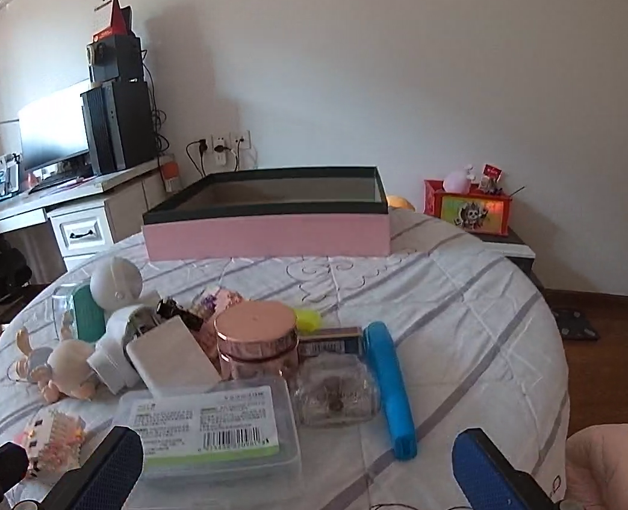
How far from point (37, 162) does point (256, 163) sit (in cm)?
115.7

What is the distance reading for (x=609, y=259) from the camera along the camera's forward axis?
1.520 meters

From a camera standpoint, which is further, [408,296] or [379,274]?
[379,274]

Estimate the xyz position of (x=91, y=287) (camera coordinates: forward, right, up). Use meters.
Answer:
(0.256, -0.176, -0.019)

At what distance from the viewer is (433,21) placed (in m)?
1.280

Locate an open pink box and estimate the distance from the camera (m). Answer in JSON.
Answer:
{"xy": [268, 230], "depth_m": 0.401}

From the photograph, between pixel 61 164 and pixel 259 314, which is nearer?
pixel 259 314

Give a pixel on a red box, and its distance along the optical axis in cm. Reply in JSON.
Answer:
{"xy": [471, 211], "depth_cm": 135.3}

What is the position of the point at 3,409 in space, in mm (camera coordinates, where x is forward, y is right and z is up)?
(188, -236, -103)

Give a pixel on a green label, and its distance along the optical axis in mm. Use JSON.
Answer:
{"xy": [212, 431], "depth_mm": 144}

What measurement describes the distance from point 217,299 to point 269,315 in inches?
2.93

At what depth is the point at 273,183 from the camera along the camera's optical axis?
617 mm

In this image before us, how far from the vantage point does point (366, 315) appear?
286 mm

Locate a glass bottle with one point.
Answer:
(332, 395)

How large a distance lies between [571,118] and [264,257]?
1.672m

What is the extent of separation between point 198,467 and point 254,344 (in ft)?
0.231

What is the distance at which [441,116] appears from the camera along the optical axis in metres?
1.431

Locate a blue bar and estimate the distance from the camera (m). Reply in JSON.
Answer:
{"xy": [392, 389], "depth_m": 0.178}

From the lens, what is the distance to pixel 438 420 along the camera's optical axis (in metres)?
0.181

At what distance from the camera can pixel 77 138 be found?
1.436 meters

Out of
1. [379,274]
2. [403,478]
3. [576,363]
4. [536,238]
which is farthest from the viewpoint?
[536,238]

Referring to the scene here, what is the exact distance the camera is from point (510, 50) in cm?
126.9
